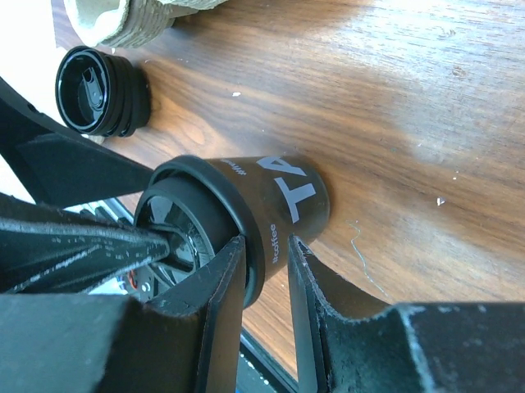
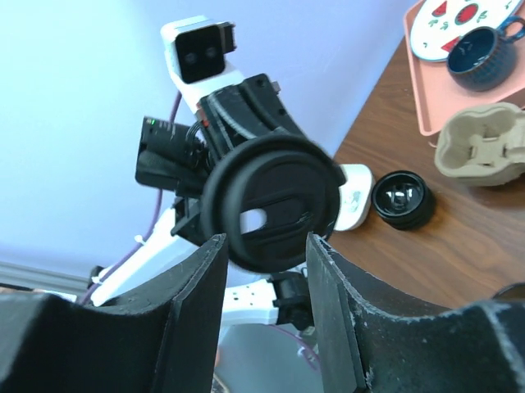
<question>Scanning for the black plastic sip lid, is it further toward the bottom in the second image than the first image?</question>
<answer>Yes.</answer>
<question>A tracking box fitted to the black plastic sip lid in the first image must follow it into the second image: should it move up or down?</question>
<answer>Down.</answer>
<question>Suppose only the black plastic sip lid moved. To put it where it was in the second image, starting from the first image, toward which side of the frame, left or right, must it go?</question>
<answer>Right.</answer>
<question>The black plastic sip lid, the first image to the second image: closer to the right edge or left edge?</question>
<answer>Right edge.</answer>
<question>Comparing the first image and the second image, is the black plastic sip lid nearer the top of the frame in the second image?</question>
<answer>No.</answer>
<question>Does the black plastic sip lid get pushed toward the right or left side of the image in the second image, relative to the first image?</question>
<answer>Right.</answer>
